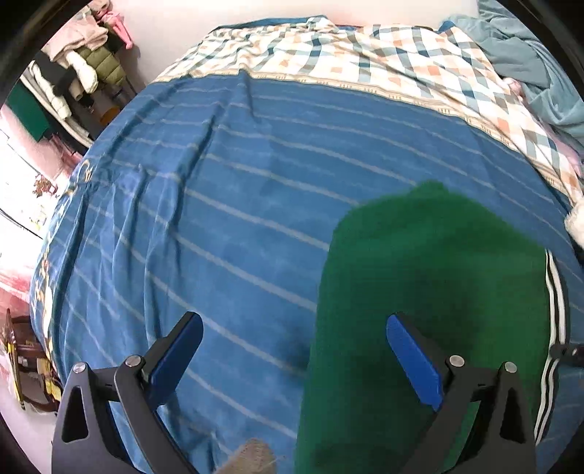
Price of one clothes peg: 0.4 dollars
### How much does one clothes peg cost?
One clothes peg costs 0.4 dollars.

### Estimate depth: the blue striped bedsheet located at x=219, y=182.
12.1 inches

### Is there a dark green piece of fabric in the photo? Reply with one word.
Yes

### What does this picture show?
A gripper with open black jaws is held over a bed with a blue striped sheet, where a dark green piece of fabric with white stripes along one edge is lying.

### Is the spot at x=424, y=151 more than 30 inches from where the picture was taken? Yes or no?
no

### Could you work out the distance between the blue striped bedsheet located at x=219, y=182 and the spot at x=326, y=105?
9.2 inches

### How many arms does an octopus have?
An octopus has eight arms.

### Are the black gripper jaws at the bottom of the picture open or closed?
The gripper jaws are open.

